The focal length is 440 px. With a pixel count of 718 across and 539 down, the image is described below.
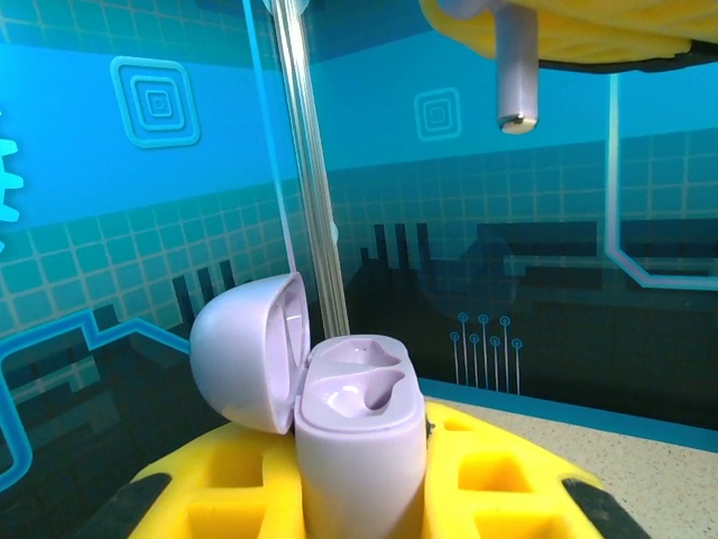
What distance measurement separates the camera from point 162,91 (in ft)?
1.971

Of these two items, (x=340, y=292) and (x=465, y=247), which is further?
(x=340, y=292)

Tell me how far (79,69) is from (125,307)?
29.4 centimetres

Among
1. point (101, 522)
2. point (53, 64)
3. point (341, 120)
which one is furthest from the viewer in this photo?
point (341, 120)

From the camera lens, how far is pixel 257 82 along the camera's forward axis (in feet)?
2.437

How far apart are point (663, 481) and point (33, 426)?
73.8 cm

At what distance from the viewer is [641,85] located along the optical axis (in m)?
0.543

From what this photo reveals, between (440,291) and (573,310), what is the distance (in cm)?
21.9

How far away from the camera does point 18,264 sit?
0.470 m

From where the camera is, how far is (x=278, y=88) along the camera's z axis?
2.566 ft

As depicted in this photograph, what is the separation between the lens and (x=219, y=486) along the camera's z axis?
0.071 meters

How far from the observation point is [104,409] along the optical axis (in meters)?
0.545

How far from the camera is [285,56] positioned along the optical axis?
77.1 centimetres

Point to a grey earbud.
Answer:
[517, 67]

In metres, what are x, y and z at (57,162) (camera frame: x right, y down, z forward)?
(-0.347, -0.123, 0.498)

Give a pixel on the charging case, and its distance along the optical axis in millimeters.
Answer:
[360,432], 58 millimeters

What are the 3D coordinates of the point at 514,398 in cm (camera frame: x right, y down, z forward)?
(26.4, 21.9, 73.9)

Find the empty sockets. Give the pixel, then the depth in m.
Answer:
[353, 387], 0.072 m

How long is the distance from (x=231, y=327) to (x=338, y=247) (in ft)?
2.656

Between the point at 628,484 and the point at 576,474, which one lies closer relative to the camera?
the point at 576,474
